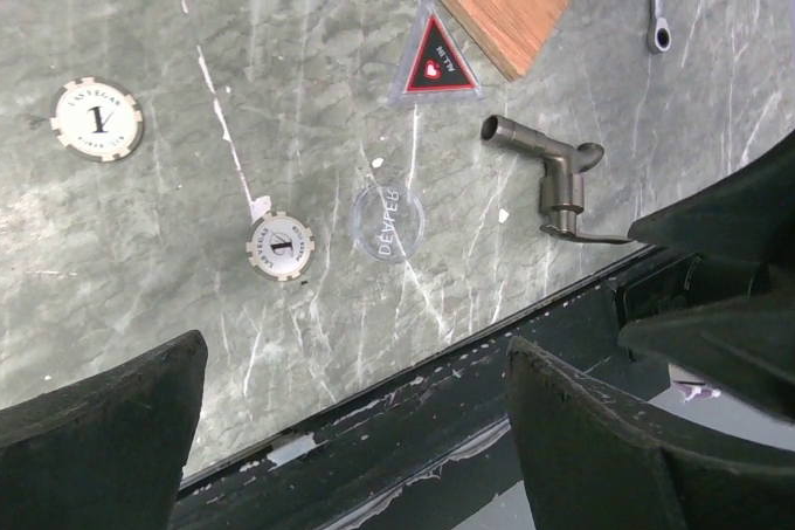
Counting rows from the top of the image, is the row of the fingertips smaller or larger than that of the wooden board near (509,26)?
Larger.
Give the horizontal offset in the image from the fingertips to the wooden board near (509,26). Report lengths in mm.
Right 94 millimeters.
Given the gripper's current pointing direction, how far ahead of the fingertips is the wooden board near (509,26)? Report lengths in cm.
26.9 centimeters.
